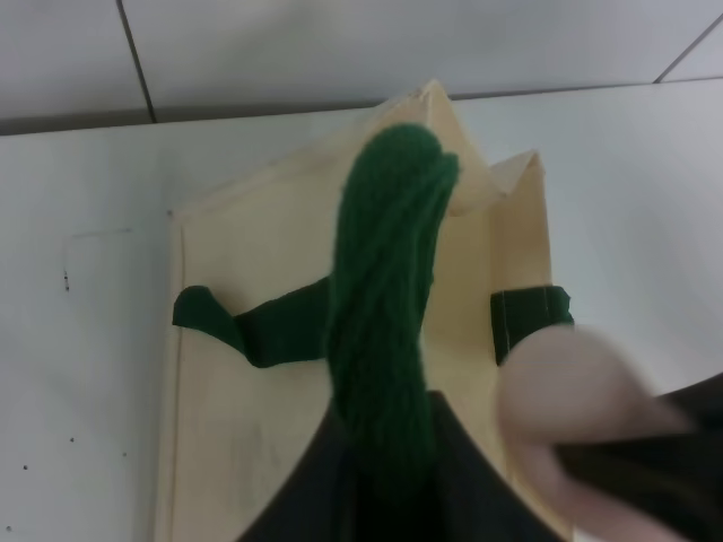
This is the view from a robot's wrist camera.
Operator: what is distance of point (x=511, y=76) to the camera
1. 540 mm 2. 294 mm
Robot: 1
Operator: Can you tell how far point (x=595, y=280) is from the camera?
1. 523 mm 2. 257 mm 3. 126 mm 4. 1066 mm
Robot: 1
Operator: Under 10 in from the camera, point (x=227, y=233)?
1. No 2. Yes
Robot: 1
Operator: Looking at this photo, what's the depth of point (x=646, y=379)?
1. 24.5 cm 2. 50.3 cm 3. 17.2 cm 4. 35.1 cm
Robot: 2
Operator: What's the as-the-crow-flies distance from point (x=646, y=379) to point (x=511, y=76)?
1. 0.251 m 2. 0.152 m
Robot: 1
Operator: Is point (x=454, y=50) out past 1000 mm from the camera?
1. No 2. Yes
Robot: 1
